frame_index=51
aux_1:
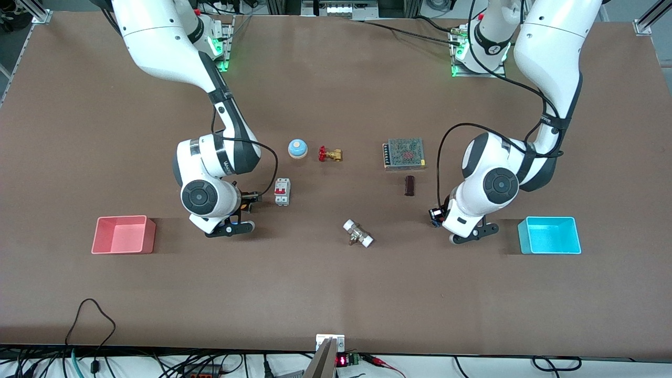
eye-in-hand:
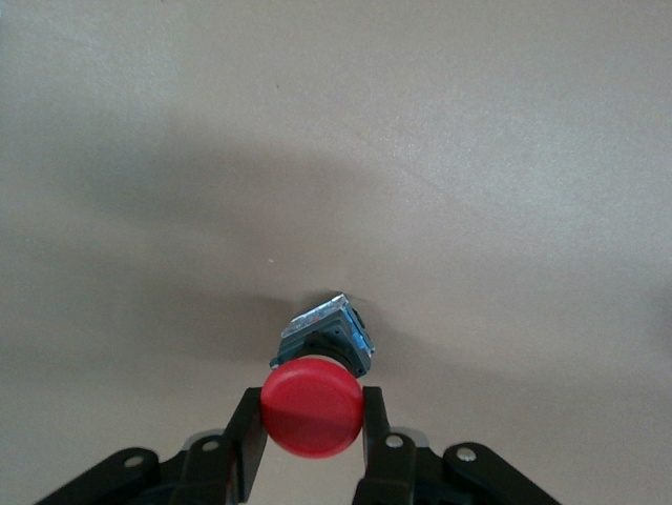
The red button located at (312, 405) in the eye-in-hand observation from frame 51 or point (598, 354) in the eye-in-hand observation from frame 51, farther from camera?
point (598, 354) in the eye-in-hand observation from frame 51
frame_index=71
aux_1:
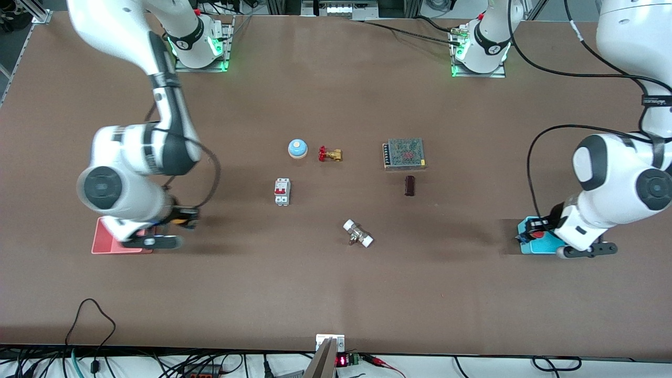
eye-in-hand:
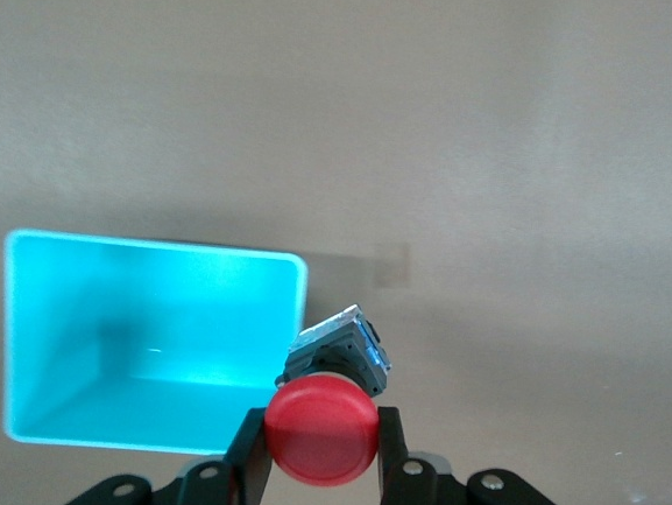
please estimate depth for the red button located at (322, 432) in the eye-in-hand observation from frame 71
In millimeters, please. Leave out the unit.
137
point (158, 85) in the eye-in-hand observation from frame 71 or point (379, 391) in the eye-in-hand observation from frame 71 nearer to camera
point (379, 391) in the eye-in-hand observation from frame 71
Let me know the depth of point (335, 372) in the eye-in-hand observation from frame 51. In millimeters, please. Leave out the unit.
139
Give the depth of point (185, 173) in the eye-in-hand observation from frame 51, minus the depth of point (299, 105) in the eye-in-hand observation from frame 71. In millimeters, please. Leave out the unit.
-82
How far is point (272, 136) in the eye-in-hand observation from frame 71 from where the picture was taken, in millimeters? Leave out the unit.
283
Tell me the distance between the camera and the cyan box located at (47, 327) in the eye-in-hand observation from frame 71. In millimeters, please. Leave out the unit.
245
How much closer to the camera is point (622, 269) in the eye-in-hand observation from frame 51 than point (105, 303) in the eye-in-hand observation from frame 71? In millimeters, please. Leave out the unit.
81
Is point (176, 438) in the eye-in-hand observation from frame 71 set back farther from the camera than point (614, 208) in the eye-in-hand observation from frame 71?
no
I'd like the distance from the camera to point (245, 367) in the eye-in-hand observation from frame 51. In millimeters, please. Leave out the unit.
222
